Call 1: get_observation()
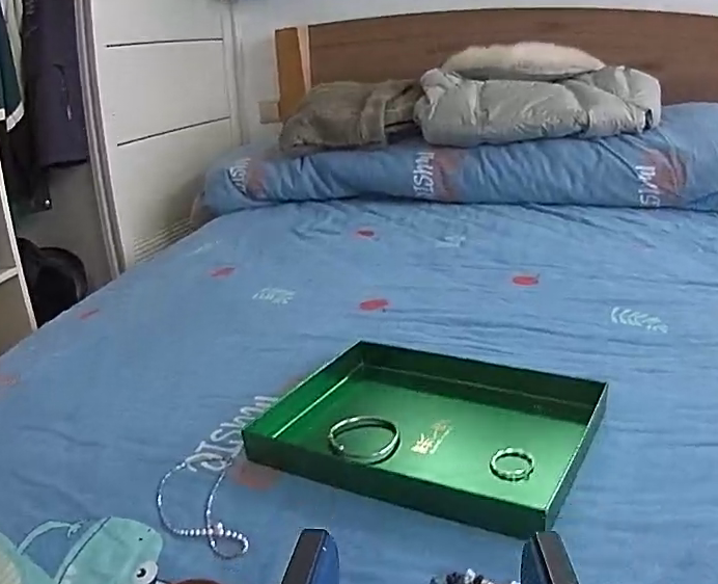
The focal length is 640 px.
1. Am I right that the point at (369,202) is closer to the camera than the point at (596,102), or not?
No
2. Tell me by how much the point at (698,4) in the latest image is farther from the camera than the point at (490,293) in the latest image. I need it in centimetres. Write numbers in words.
Sixty-seven centimetres
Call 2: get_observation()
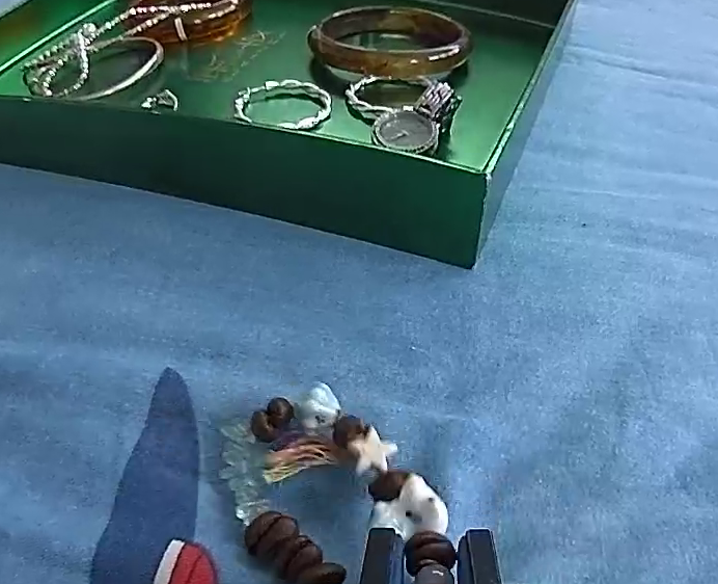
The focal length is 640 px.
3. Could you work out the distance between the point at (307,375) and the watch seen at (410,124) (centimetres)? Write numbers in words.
Eleven centimetres
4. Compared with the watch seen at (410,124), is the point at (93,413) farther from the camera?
No
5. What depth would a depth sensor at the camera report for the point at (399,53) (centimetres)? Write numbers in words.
Twenty-six centimetres
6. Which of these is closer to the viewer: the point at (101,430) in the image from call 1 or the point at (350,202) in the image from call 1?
The point at (101,430) in the image from call 1
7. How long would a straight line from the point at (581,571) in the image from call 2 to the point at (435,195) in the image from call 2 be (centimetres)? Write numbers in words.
Eleven centimetres
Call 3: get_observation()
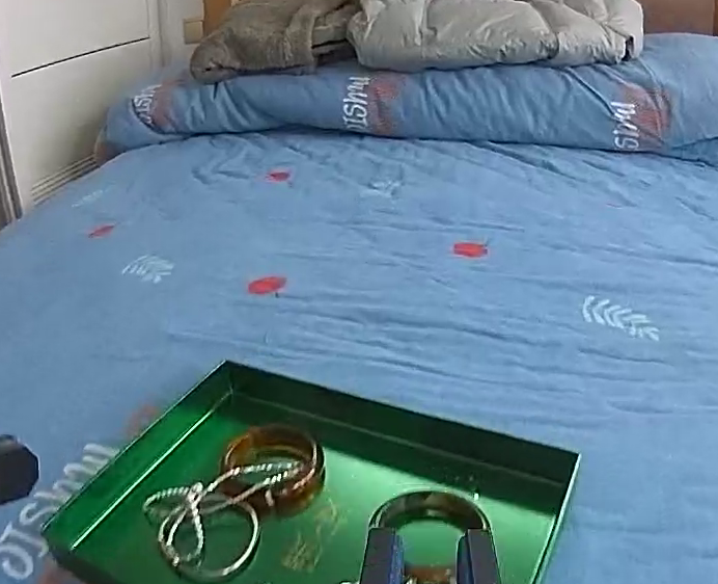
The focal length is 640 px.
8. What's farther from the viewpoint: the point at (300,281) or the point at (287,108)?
The point at (287,108)
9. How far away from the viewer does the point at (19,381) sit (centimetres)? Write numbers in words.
Fifty-nine centimetres
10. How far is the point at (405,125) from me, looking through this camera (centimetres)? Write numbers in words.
One hundred twenty-seven centimetres
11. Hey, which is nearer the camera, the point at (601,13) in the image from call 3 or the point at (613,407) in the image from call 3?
The point at (613,407) in the image from call 3
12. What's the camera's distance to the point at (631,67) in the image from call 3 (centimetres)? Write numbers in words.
One hundred nineteen centimetres
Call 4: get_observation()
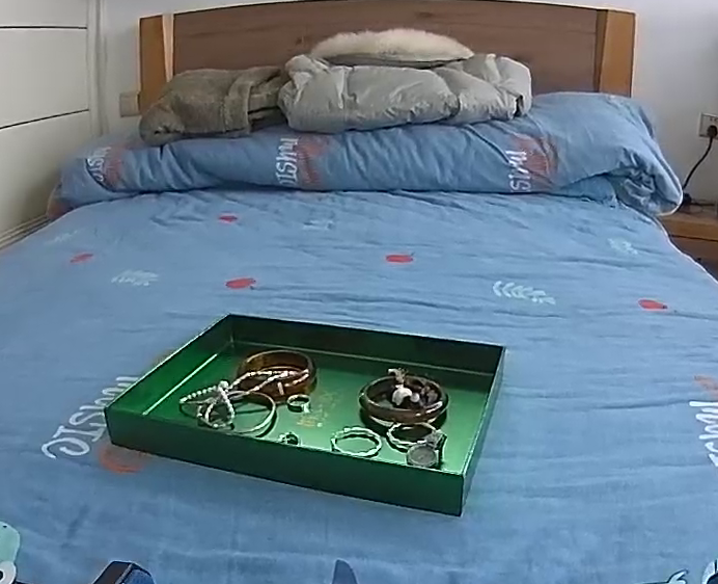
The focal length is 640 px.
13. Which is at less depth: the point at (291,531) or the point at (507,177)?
The point at (291,531)
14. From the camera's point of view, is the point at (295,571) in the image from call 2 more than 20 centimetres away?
No
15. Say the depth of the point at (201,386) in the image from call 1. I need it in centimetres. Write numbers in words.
Seventy-seven centimetres
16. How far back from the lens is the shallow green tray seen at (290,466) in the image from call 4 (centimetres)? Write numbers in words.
Forty-four centimetres
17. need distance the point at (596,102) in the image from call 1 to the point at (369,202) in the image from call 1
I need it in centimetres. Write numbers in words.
Sixty-three centimetres
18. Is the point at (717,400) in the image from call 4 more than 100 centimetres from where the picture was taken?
No
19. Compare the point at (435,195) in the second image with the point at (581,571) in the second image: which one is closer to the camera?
The point at (581,571) in the second image
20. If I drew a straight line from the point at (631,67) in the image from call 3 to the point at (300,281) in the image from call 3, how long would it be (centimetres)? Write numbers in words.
Ninety centimetres
